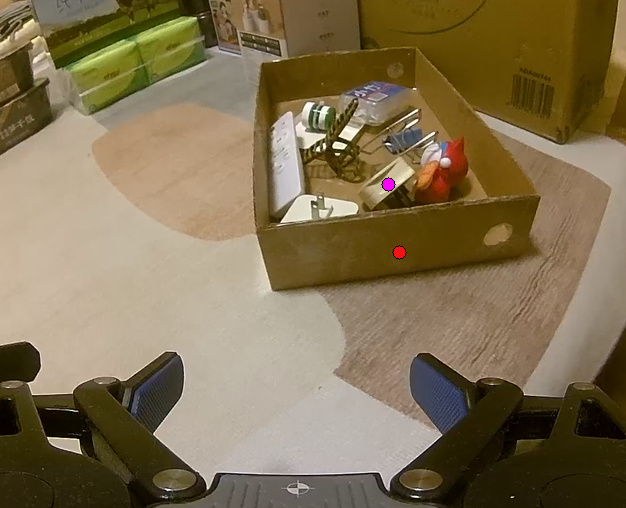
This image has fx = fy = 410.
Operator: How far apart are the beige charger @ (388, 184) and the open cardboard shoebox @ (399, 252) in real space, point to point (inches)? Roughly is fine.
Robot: 3 inches
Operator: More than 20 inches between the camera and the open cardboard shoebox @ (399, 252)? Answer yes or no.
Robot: no
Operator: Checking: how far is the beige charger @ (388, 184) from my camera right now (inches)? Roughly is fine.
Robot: 14 inches
